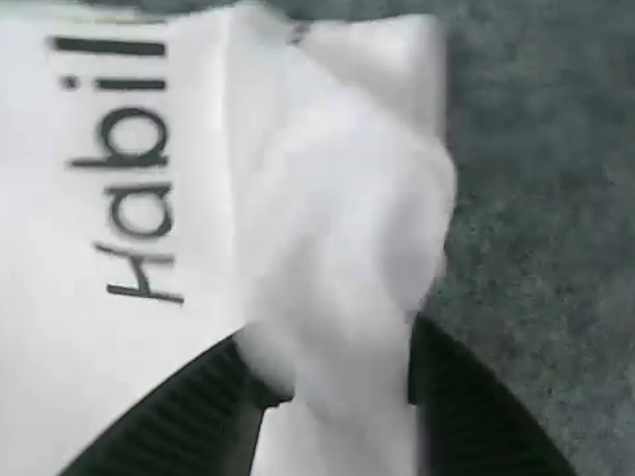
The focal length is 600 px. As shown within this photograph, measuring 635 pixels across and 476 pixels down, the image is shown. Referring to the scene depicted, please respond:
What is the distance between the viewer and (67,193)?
0.15m

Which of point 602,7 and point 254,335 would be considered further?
point 602,7

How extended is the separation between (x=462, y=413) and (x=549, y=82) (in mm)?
125

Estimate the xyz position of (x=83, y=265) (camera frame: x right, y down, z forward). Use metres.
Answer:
(-0.060, 0.007, 0.154)

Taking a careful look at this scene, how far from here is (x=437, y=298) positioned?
19.4cm

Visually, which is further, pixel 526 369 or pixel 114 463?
pixel 526 369

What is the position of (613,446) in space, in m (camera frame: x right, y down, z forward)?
(0.110, 0.077, 0.223)

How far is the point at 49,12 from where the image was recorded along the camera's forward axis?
14.7 centimetres

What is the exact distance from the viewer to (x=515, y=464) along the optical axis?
0.09 m

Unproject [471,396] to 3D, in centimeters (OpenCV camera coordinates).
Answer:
(2.7, 2.8, 10.5)

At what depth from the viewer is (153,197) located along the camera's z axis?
15.3 cm

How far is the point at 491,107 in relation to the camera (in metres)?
0.18

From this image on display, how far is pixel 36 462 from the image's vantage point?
6.20 inches

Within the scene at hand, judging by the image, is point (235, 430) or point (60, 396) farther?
point (60, 396)

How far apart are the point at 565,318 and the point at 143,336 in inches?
5.53

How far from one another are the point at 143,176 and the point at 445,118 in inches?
3.55

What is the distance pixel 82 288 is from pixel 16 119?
1.75 inches

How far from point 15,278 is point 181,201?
46 mm

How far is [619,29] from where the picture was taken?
18.7cm

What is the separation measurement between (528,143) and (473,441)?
0.12m

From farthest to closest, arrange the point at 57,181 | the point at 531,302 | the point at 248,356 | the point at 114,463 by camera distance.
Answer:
the point at 531,302
the point at 57,181
the point at 248,356
the point at 114,463

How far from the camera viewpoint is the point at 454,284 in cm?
19.2

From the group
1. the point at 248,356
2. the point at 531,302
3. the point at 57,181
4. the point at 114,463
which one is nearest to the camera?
the point at 114,463
